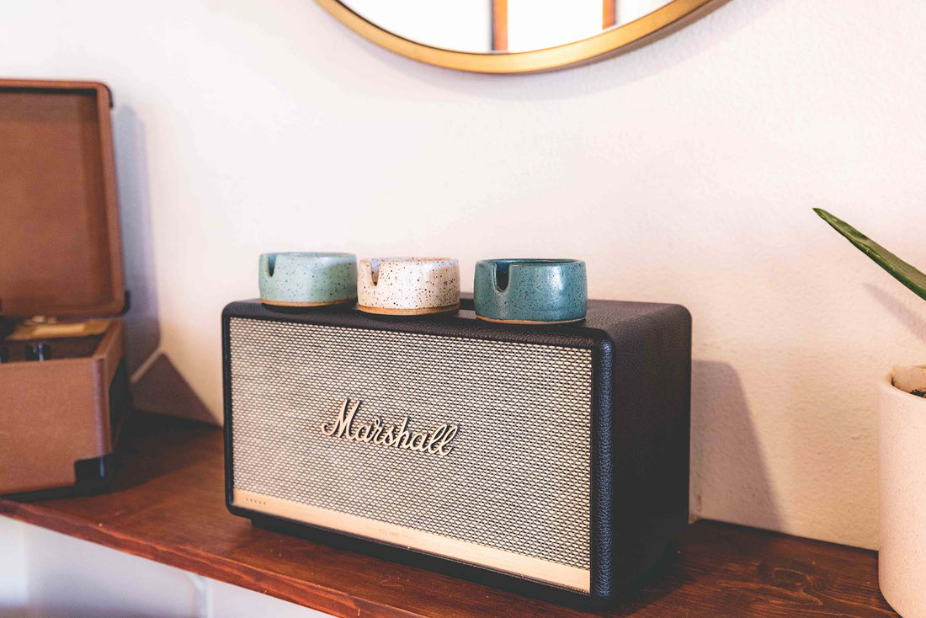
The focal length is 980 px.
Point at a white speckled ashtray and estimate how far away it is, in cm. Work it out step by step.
Location: (408, 285)
Edge pixels: (357, 286), (460, 285)
Size in pixels = √((460 − 357)² + (286 − 285)²) = 103 px
Physical size ≈ 8.9 cm
Distance = focal length × physical size / size in pixels = 980 × 8.9 / 103 = 84.7 cm
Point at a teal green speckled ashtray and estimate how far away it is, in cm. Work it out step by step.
Location: (530, 291)
Edge pixels: (473, 290), (587, 291)
Size in pixels = √((587 − 473)² + (291 − 290)²) = 114 px
Physical size ≈ 9.1 cm
Distance = focal length × physical size / size in pixels = 980 × 9.1 / 114 = 78.2 cm
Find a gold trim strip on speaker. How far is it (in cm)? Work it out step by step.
Location: (417, 540)
Edge pixels: (231, 495), (590, 581)
Size in pixels = √((590 − 231)² + (581 − 495)²) = 369 px
Physical size ≈ 31.5 cm
Distance = focal length × physical size / size in pixels = 980 × 31.5 / 369 = 83.7 cm
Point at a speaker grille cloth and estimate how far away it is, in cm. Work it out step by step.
Location: (429, 387)
Edge pixels: (232, 390), (588, 471)
Size in pixels = √((588 − 232)² + (471 − 390)²) = 365 px
Physical size ≈ 30.9 cm
Distance = focal length × physical size / size in pixels = 980 × 30.9 / 365 = 83.0 cm
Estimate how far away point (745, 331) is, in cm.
92.6
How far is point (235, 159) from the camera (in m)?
1.21
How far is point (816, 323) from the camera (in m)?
0.89
